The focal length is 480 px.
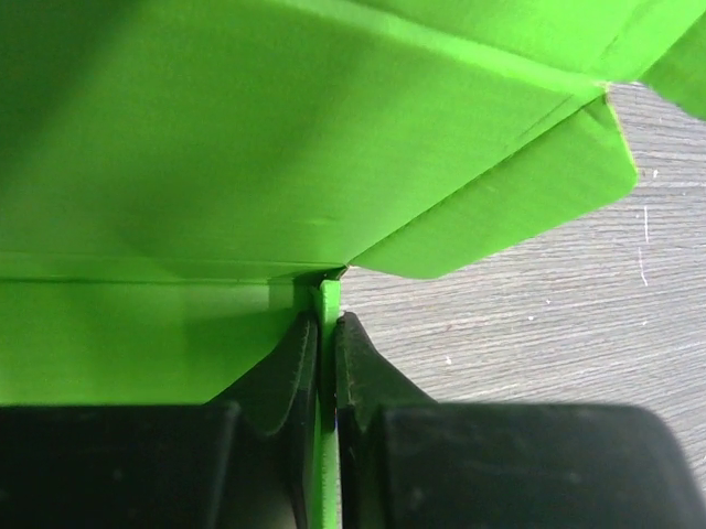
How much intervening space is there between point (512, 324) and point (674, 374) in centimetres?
11.8

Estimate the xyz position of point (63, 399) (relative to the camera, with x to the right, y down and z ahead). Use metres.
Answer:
(-0.077, 0.036, 0.122)

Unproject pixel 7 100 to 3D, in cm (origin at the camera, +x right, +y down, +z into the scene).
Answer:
(-4.3, -2.0, 5.7)

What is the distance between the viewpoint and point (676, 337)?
24.6 centimetres

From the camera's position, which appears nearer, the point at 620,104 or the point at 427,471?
the point at 427,471

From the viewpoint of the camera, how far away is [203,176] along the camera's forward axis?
0.078 meters

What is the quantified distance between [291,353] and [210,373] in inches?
1.63

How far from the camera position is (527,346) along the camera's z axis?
0.197m

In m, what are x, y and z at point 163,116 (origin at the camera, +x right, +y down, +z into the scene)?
(-0.025, -0.020, 0.063)

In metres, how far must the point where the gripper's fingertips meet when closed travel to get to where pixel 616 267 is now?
0.149

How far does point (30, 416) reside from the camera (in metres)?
0.033

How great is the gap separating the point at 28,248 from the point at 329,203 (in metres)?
0.067

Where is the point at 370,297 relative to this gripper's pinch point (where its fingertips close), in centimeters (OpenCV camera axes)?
(1.4, -0.9, 1.3)

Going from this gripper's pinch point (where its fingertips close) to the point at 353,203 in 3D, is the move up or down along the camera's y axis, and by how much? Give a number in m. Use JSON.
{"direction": "up", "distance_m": 0.031}

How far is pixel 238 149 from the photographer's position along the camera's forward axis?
7.1cm

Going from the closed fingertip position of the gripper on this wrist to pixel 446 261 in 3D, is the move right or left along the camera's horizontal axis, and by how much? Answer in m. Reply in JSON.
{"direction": "right", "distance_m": 0.030}

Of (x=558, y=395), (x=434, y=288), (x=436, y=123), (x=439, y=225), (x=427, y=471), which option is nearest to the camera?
(x=427, y=471)

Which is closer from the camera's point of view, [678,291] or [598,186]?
[598,186]

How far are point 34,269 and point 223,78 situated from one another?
8.5 centimetres

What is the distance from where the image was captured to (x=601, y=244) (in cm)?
21.6

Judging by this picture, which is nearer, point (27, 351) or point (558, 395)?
point (27, 351)

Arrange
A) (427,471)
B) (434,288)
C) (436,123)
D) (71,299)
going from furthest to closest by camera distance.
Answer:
(434,288) > (71,299) > (436,123) > (427,471)

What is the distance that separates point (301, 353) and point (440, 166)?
53 mm

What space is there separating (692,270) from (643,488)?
26.8cm

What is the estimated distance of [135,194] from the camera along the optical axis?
82mm

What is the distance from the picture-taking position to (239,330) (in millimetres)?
140

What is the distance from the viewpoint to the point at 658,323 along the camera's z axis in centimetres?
23.8
